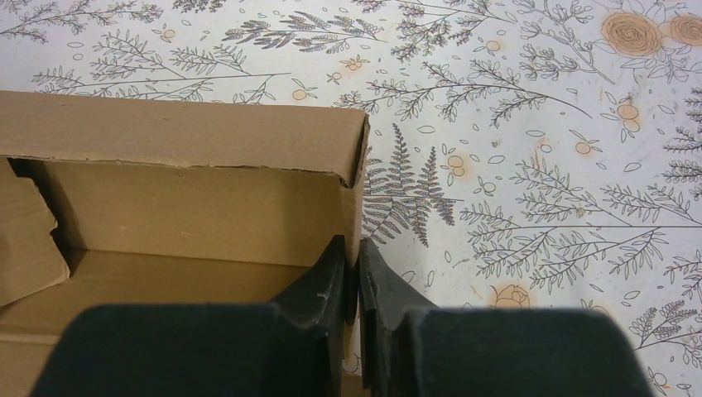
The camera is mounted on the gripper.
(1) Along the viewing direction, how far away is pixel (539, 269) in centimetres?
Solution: 19 centimeters
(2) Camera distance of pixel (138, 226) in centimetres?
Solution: 18 centimeters
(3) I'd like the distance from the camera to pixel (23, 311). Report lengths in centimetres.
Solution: 16 centimeters
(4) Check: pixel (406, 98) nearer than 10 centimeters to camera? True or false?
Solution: false
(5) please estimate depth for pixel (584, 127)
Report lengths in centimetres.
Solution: 22 centimeters
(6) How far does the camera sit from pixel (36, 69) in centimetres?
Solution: 24 centimeters
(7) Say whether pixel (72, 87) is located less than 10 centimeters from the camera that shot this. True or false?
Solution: false
